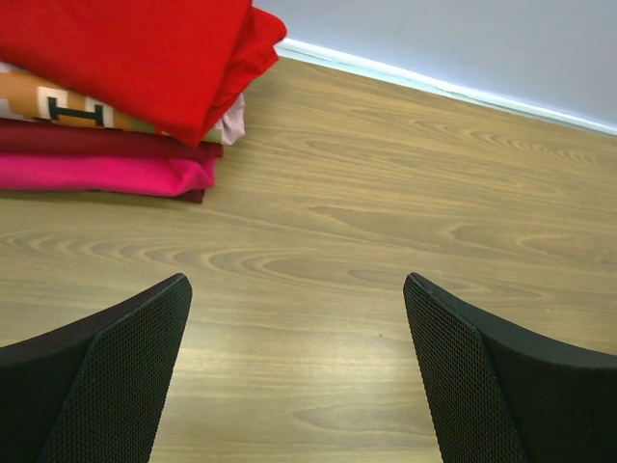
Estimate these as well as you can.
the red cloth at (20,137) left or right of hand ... left
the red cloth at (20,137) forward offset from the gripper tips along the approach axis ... 19.5 centimetres
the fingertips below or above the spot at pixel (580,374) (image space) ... above
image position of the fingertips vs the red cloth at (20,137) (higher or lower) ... lower
